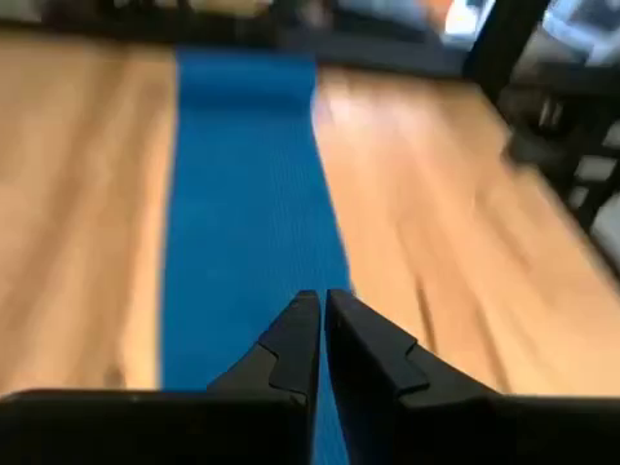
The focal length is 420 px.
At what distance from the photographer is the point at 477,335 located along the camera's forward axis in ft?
0.752

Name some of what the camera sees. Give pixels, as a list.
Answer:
- band [243,233]

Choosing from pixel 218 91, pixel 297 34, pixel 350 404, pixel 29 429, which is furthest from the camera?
pixel 297 34

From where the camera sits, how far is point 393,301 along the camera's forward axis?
232mm

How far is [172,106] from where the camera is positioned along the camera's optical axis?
313 millimetres

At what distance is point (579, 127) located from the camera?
456 millimetres

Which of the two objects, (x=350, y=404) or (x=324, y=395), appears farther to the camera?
(x=324, y=395)

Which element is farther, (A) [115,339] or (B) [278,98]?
(B) [278,98]

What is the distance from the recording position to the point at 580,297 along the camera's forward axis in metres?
0.266

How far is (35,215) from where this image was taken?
0.708 ft

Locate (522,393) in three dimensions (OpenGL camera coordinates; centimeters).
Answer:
(10.3, -7.9, -21.1)

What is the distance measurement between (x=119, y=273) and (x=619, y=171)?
21.15 inches

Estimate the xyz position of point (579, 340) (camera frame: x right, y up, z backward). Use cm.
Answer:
(14.8, -6.0, -24.3)

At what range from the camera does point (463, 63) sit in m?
0.410

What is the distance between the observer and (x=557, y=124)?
0.453 metres

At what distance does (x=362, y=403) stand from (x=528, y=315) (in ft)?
0.683

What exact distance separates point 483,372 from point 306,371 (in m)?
0.179

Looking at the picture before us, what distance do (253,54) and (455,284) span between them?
0.843 feet
